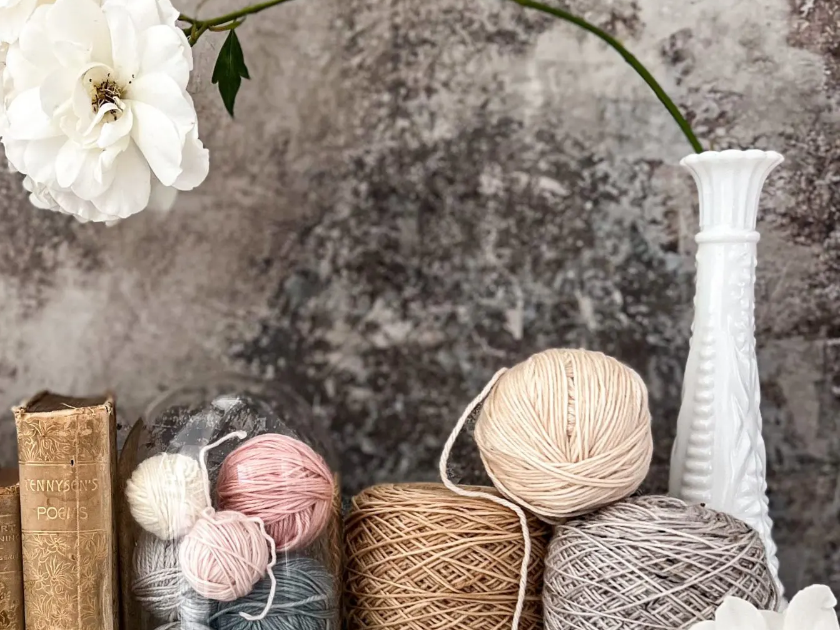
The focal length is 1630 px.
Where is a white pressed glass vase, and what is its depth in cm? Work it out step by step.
Pixel: (723, 347)
Edges: (727, 152), (778, 587)
Span in pixels = √((778 − 727)² + (587 − 152)²) = 438 px
Physical span ≈ 19.5 cm
Depth = focal length × physical span / span in pixels = 1630 × 19.5 / 438 = 72.6 cm
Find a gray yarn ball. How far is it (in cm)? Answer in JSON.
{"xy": [642, 589], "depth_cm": 65.5}
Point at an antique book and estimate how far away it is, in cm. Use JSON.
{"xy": [72, 597], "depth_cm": 70.8}
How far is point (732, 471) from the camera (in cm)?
72.5
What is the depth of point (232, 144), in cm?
83.8
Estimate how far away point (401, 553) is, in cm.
70.0
